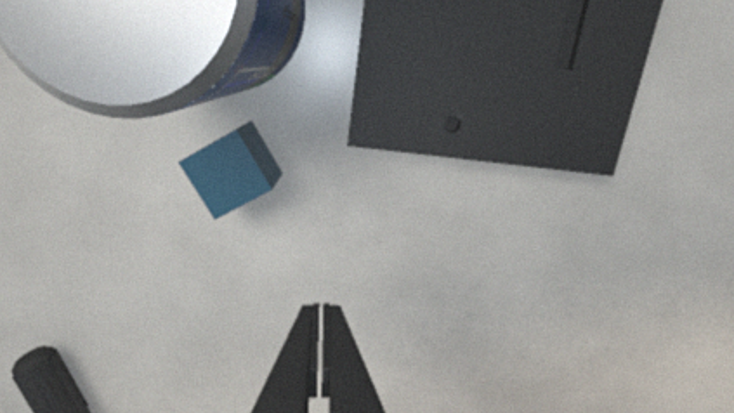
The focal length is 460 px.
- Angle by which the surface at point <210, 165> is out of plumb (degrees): 90
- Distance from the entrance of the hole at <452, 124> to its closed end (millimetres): 6
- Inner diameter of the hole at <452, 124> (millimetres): 8
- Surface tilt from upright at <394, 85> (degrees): 90
